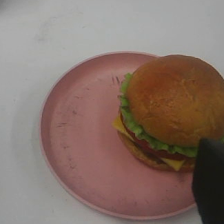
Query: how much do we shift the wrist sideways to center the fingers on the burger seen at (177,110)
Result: Right 7.5 cm
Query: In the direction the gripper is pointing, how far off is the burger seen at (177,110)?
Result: Approx. 16.5 cm
